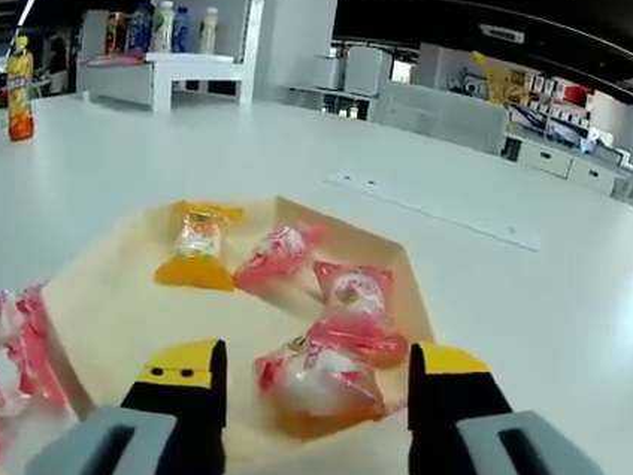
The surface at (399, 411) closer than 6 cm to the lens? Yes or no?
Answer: No
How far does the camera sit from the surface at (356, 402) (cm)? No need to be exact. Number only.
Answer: 11
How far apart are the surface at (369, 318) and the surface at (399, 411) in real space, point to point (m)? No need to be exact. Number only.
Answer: 0.05
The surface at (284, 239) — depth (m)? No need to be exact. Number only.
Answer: 0.20
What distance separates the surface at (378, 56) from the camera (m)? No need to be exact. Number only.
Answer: 2.04
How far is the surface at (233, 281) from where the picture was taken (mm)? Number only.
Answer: 192
